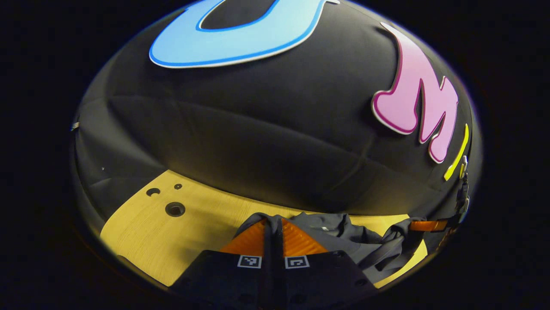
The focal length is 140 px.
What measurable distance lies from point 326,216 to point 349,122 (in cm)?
30.5

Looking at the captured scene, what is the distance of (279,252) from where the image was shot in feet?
0.243

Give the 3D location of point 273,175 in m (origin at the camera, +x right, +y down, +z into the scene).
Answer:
(-0.002, 0.035, 0.254)

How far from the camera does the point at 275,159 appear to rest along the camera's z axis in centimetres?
22.7

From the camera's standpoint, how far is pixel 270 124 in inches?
7.31

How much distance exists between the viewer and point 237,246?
0.078m

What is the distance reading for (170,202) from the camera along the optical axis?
25.7 cm

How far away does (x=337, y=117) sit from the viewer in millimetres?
168

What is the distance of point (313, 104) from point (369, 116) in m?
0.089

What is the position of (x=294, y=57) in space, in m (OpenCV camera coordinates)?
(0.025, -0.139, 0.123)

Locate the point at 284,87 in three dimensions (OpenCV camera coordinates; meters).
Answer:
(0.013, -0.101, 0.151)

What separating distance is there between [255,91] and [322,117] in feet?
0.321

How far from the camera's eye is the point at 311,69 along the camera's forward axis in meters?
0.131

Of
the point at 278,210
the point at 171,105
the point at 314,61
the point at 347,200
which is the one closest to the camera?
the point at 314,61

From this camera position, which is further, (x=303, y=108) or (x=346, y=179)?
(x=346, y=179)

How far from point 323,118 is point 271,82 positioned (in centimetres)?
8.6

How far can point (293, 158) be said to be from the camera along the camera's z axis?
221 millimetres

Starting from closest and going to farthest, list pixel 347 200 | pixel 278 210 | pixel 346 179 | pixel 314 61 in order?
1. pixel 314 61
2. pixel 346 179
3. pixel 347 200
4. pixel 278 210

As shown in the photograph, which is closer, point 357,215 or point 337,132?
point 337,132

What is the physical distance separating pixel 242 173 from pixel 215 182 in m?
0.094

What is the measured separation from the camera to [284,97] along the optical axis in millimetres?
159

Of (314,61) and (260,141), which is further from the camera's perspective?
(260,141)

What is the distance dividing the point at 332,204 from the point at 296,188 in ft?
0.400
